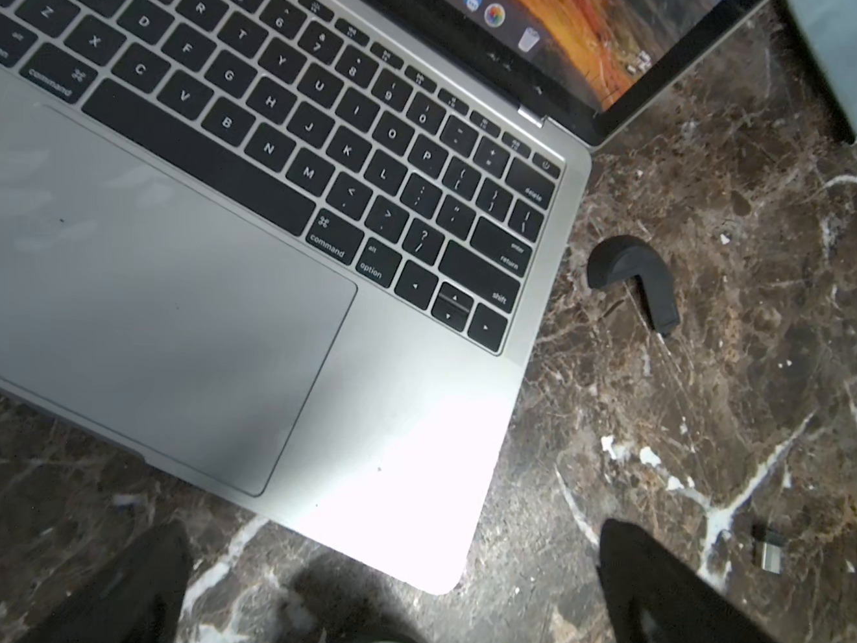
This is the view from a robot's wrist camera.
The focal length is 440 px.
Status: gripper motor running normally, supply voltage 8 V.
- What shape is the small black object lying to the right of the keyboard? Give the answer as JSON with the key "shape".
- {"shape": "curved hook"}
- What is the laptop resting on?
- The laptop is resting on a brown marble-patterned surface with white veins.
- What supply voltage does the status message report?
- The status message reports a supply voltage of 8 V.
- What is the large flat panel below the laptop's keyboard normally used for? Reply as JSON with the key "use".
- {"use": "moving the pointer and clicking"}
- How much approach distance remains between the fingertips and the spot at (x=767, y=549)?
- About 8.2 centimetres, forward only.
